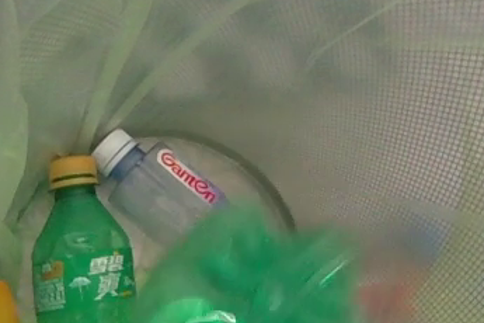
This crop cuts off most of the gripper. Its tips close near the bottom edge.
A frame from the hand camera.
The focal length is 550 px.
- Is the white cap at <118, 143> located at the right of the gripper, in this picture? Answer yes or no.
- no
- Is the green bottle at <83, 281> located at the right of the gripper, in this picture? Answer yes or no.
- no
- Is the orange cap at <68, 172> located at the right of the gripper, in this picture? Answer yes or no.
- no
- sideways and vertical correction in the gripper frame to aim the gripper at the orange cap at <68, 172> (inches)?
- left: 5.6 inches, down: 4.9 inches
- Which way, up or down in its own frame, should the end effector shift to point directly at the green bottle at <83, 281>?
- down
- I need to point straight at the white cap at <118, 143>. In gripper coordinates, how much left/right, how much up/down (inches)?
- left: 4.5 inches, down: 4.6 inches
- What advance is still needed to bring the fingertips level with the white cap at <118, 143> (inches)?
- 10.3 inches
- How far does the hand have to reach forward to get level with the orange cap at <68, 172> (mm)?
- 237 millimetres
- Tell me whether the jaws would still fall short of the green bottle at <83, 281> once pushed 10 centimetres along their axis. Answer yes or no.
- yes
